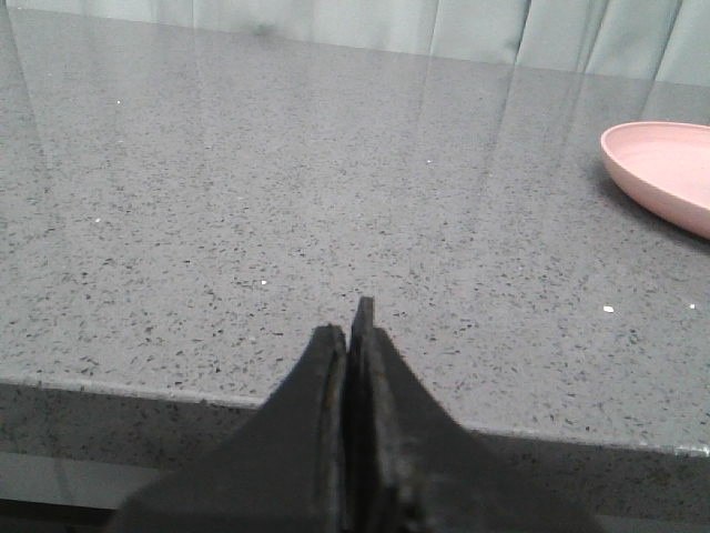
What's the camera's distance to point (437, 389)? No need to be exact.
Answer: 198 mm
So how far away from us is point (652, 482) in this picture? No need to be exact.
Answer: 188 mm
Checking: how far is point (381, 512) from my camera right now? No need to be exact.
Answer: 67 mm
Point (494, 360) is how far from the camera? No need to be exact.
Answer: 215 mm
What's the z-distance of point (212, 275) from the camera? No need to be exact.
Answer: 246 mm
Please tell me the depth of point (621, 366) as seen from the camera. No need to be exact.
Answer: 219 mm
